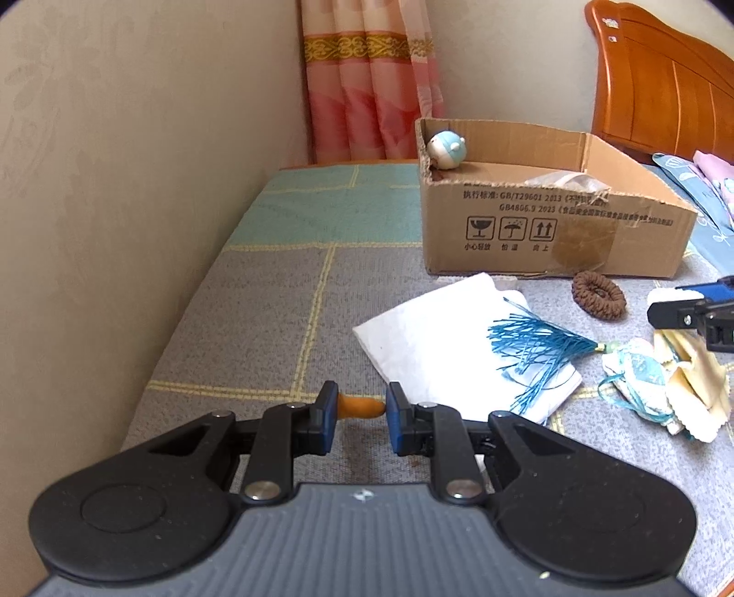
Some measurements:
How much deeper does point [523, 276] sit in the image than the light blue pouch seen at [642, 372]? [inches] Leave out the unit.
3.8
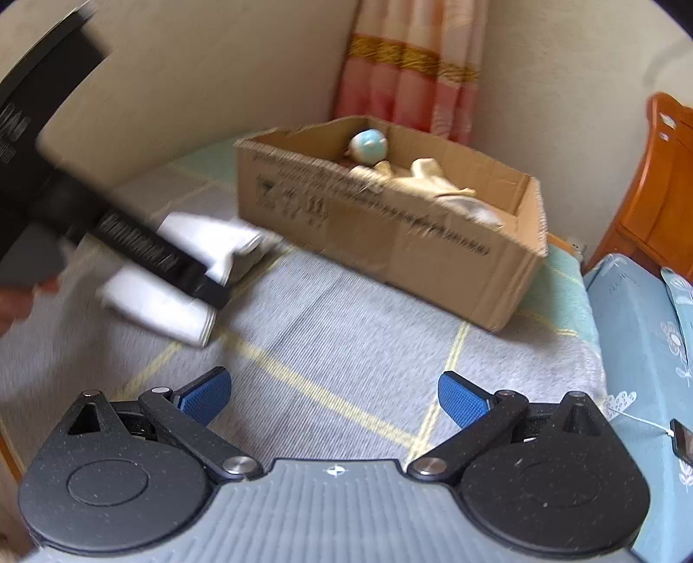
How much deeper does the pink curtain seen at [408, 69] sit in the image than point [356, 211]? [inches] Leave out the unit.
15.1
